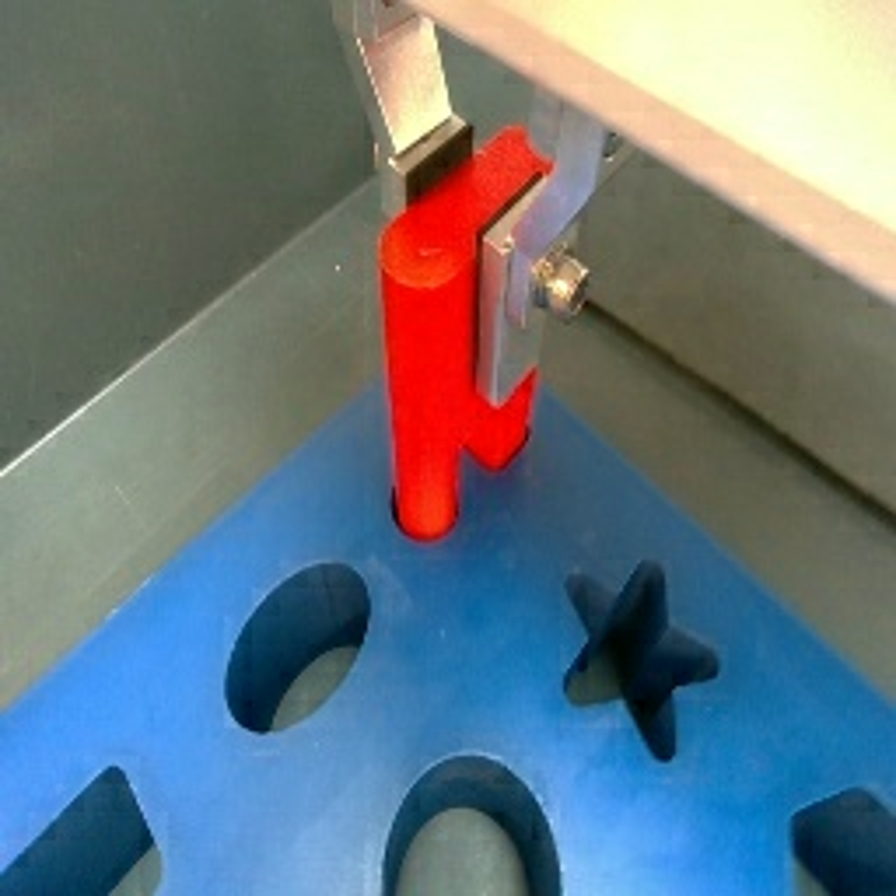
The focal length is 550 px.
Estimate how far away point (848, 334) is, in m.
0.238
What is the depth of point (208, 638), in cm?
16.2
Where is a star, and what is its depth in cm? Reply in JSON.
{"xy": [652, 659], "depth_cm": 17.5}
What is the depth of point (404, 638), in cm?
16.1
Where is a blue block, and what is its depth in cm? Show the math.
Position in the image: (453, 694)
Edge pixels: (85, 642), (820, 642)
Size in the image = 820 - 85 = 735 px
Physical size ≈ 21.6 cm
Depth = focal length · physical size / size in the image = 550 · 21.6 / 735 = 16.2 cm
